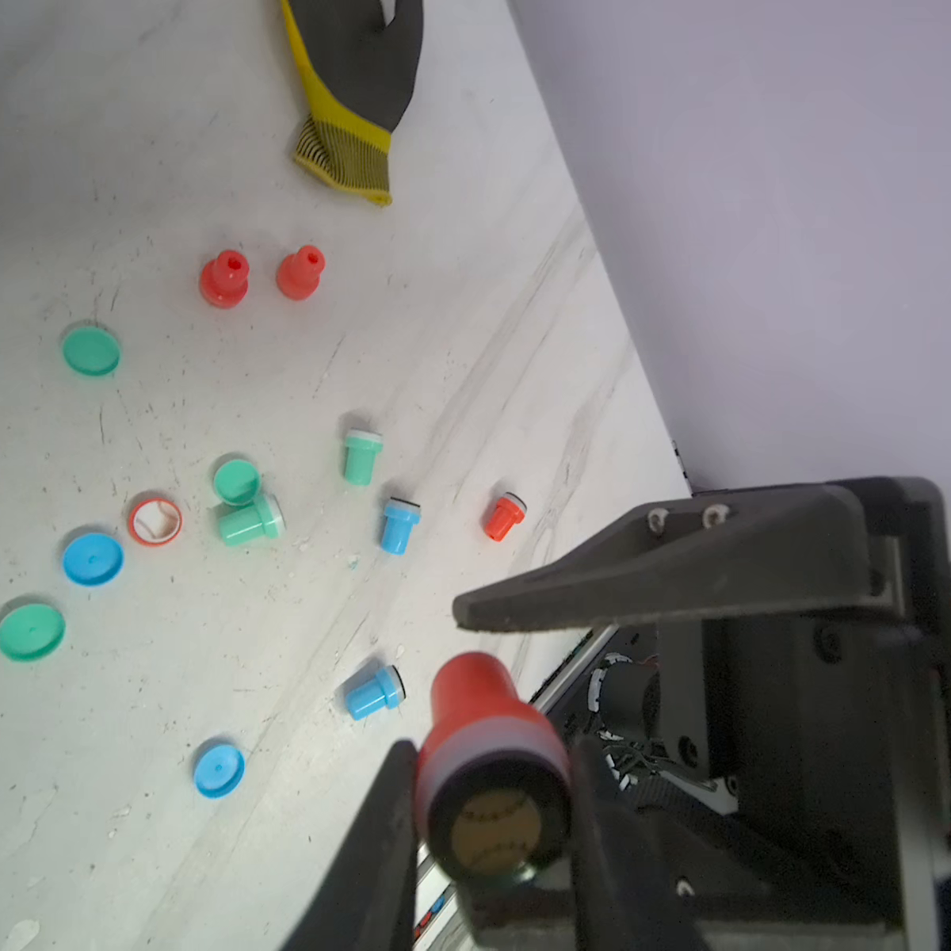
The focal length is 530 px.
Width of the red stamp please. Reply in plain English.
The span of the red stamp from edge to edge is 2.4 cm.
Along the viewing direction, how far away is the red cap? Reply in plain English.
The red cap appears at a camera distance of 30.3 cm.
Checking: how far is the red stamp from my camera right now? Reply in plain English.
In this image, the depth of the red stamp is roughly 8.2 cm.
